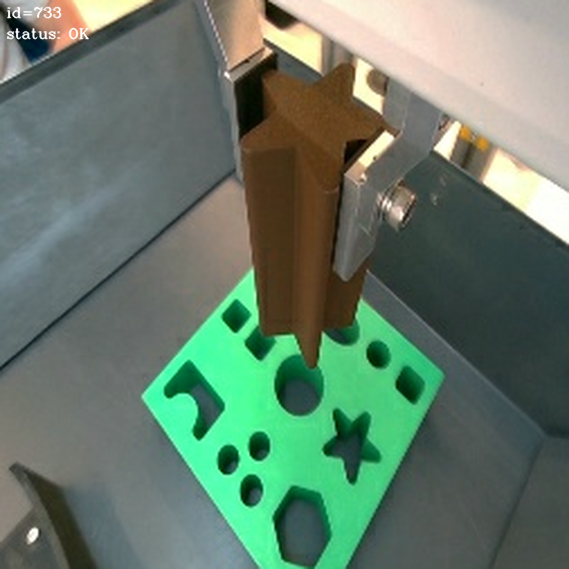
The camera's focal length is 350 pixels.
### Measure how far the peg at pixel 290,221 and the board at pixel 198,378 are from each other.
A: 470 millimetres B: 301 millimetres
B

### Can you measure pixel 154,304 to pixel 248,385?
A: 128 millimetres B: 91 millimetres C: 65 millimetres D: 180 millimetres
D

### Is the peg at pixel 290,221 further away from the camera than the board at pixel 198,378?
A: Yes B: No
B

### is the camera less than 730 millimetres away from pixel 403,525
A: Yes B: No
A

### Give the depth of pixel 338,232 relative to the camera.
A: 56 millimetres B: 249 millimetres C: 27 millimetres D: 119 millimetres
D

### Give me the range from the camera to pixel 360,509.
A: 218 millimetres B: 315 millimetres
B

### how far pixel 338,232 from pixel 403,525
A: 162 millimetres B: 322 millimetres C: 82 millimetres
B

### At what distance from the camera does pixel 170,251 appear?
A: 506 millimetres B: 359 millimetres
A

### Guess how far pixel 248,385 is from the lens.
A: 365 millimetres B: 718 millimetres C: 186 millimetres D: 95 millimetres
A

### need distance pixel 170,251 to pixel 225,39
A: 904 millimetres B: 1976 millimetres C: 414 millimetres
C

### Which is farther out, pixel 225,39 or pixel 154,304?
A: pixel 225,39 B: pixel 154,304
B

